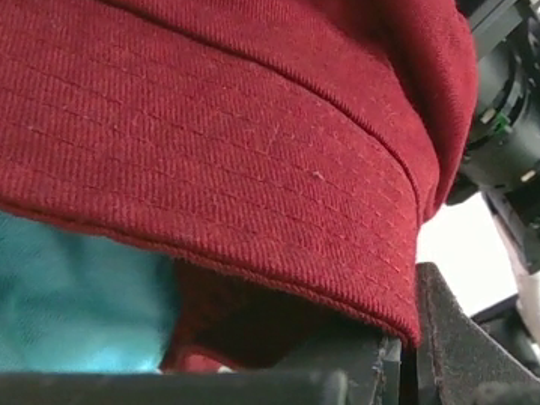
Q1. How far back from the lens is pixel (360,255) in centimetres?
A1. ~9.6 cm

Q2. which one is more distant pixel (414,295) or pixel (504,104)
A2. pixel (504,104)

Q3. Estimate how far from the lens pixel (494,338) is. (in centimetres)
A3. ~51.0 cm

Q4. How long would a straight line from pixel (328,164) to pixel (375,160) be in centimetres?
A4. ~1.0 cm

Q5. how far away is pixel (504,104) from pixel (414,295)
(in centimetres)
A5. ~18.0 cm

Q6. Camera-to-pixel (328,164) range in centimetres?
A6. ~10.0 cm

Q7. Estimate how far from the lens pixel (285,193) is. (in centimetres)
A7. ~9.5 cm

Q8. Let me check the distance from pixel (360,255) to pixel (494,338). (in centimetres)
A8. ~45.9 cm

